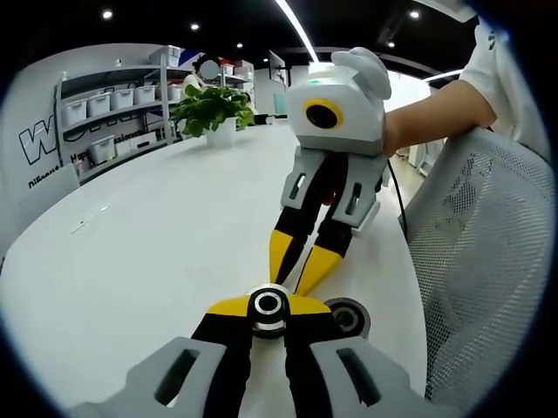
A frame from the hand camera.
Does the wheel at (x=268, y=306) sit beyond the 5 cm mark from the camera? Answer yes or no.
yes
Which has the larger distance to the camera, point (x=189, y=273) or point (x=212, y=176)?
point (x=212, y=176)
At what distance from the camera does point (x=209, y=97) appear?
62.9 cm
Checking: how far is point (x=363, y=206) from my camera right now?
12.4 cm
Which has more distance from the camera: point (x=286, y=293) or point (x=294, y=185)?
point (x=294, y=185)
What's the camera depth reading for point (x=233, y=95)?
66.5 cm
